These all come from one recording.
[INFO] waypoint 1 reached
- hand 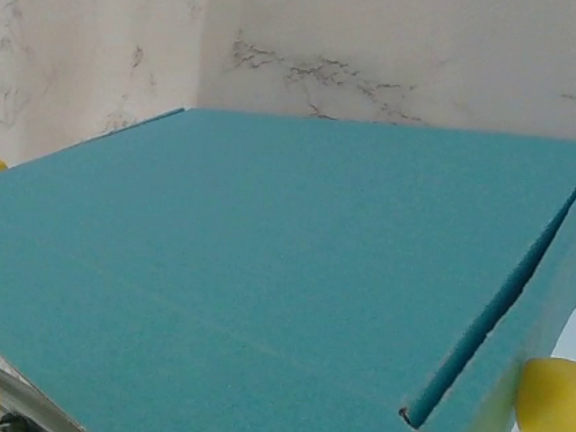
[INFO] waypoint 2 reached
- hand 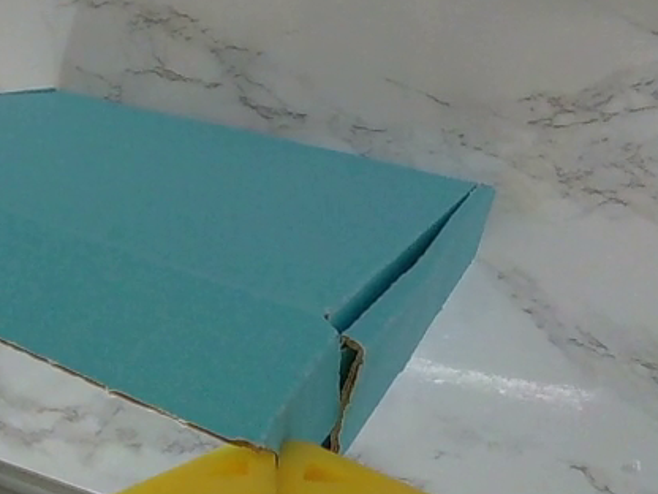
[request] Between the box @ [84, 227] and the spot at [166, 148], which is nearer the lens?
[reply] In the comparison between the spot at [166, 148] and the box @ [84, 227], the closer to the camera is the box @ [84, 227].
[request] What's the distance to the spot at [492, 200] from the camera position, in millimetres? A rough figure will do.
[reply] The spot at [492, 200] is at a depth of 222 millimetres.
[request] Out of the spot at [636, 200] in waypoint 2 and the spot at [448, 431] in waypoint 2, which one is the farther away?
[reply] Seen from the camera, of the spot at [636, 200] in waypoint 2 and the spot at [448, 431] in waypoint 2 the further one is the spot at [448, 431] in waypoint 2.
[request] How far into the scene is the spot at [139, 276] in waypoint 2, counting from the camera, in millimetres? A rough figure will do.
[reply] The spot at [139, 276] in waypoint 2 is at a depth of 115 millimetres.
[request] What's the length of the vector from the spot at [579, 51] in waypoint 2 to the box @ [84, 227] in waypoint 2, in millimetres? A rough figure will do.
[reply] The vector from the spot at [579, 51] in waypoint 2 to the box @ [84, 227] in waypoint 2 has a length of 164 millimetres.
